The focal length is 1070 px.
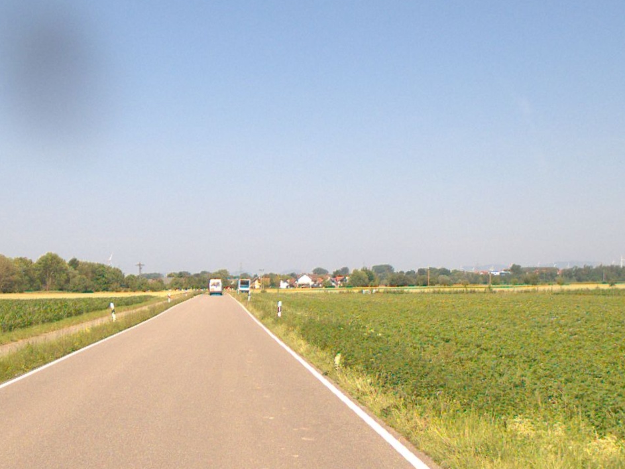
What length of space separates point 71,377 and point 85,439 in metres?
8.60

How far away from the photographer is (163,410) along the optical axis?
13.3m

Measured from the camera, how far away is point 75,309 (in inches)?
2605

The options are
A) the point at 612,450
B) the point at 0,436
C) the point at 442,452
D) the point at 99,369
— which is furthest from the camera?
the point at 99,369

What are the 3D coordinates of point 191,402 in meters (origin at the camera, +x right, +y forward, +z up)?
(-1.63, 14.27, -2.16)

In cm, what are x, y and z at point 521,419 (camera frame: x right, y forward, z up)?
(193, 1001, -164)

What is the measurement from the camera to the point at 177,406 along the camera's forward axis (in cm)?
1372

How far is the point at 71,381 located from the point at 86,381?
264 millimetres

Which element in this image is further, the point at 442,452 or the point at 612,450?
the point at 442,452

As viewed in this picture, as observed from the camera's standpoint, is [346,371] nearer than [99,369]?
Yes

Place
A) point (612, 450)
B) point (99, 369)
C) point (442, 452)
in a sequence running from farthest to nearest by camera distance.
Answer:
point (99, 369) → point (442, 452) → point (612, 450)

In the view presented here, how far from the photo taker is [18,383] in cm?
1885

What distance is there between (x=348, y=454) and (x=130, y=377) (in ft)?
31.1

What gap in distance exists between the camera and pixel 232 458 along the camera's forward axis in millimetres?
9607

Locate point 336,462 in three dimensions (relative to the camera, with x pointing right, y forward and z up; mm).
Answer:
(209, 9460, -1928)

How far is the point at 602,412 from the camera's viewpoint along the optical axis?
37.1 ft

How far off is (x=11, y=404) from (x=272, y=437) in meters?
5.59

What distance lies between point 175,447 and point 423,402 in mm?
3448

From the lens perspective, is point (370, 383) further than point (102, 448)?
Yes

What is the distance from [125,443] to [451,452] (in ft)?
10.4

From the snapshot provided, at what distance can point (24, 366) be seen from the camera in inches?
848

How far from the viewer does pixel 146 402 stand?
14249 mm

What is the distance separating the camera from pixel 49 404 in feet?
48.7
